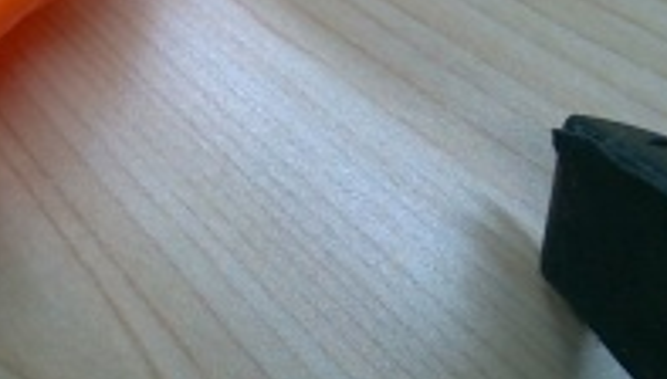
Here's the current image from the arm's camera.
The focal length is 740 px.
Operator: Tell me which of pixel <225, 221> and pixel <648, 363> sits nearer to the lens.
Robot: pixel <648, 363>
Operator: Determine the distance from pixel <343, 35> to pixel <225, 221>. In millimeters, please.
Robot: 37
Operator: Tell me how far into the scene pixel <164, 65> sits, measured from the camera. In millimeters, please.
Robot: 111
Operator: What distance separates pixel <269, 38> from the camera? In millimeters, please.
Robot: 117
